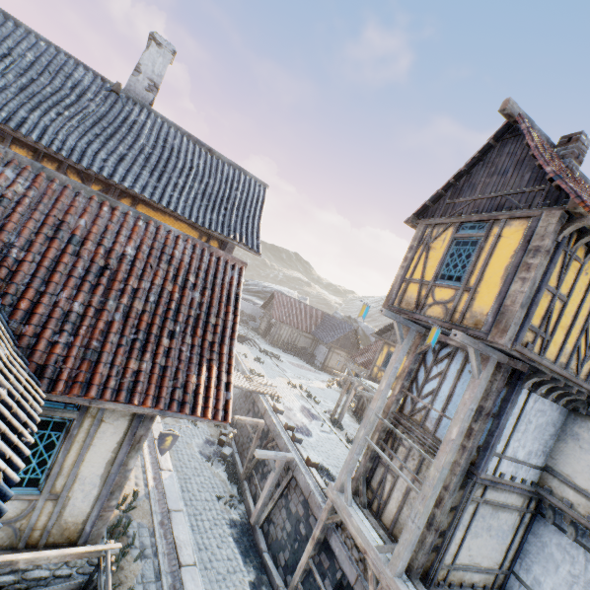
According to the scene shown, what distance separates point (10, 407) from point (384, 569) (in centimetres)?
869

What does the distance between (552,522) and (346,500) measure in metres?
5.34

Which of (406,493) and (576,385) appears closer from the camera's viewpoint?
(576,385)

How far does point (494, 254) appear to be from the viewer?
744 cm

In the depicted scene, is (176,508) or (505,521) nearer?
(176,508)

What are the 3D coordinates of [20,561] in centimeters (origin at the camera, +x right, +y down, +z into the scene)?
(-393, 381, 447)

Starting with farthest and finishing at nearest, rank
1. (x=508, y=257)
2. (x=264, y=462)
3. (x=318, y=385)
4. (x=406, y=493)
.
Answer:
(x=318, y=385)
(x=264, y=462)
(x=406, y=493)
(x=508, y=257)

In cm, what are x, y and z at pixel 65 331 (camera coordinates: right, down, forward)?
(-364, 57, 497)

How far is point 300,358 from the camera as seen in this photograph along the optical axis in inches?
1431

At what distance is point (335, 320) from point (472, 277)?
3130cm

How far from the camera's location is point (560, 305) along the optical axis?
22.7 feet

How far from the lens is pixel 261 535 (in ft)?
40.6

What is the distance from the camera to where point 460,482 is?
7.80m

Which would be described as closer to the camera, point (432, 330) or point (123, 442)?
point (123, 442)

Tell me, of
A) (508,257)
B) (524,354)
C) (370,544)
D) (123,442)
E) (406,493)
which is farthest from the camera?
(406,493)

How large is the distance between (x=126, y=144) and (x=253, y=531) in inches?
587

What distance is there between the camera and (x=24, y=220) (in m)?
5.28

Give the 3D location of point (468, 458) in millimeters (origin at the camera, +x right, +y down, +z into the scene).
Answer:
(4214, 3985, 7767)

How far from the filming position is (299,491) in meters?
12.2

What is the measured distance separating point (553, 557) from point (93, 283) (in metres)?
12.6

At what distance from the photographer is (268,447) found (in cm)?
1529

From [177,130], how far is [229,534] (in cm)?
1533

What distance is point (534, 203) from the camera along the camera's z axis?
720cm
